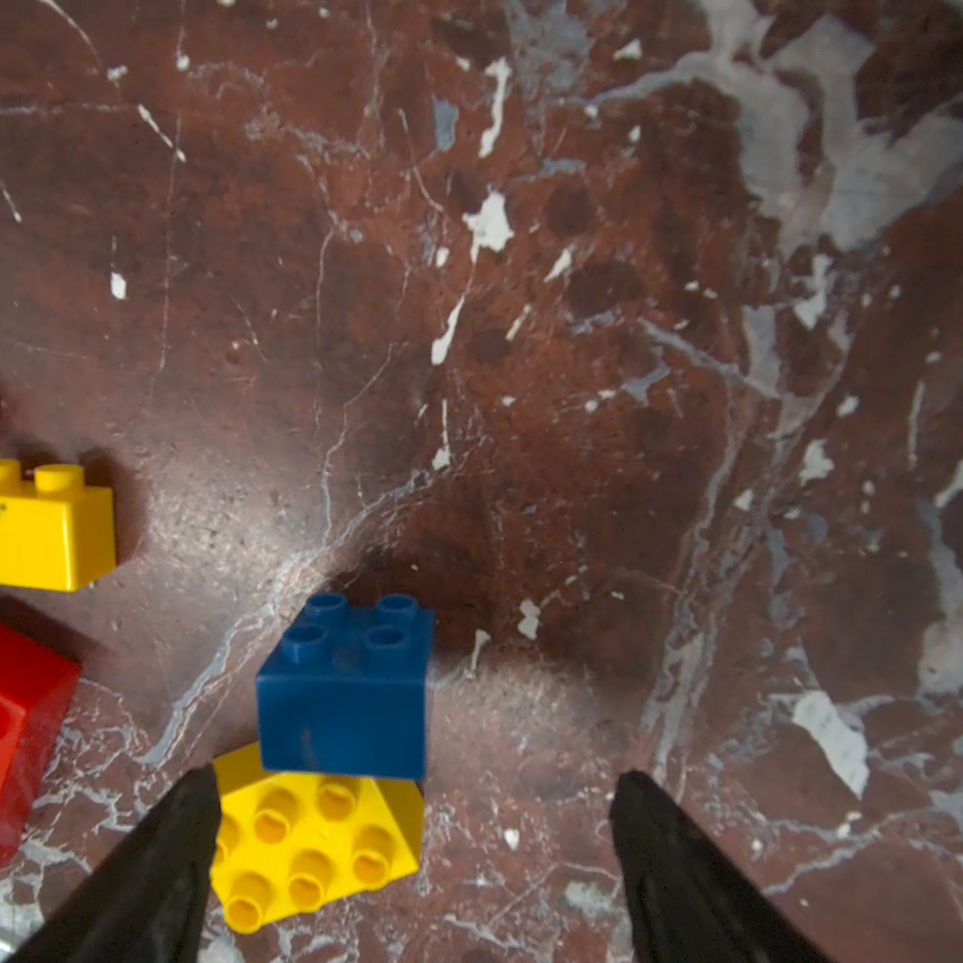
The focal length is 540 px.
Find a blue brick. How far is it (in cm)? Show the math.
Location: (346, 692)
Opposite edges: (257, 679), (425, 689)
Apparent span = sqrt((425 - 257)^2 + (689 - 679)^2) = 168 px
Actual span: about 3.2 cm
Distance = focal length * actual span / apparent span = 540 * 3.2 / 168 = 10.3 cm
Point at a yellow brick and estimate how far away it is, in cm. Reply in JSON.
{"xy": [316, 841], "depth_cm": 12.0}
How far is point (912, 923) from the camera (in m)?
0.13
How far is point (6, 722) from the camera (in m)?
0.13
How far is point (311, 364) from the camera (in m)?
0.12
